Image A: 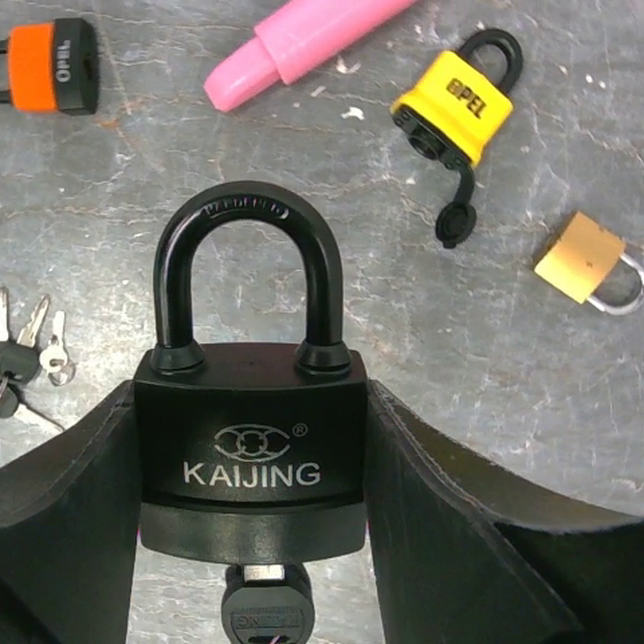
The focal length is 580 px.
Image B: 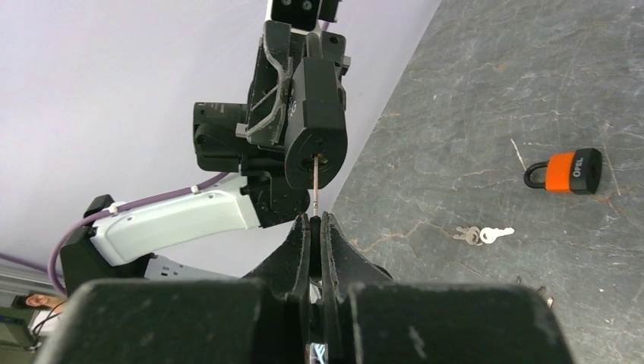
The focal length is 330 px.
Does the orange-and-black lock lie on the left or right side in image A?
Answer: Left
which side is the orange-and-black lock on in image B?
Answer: Right
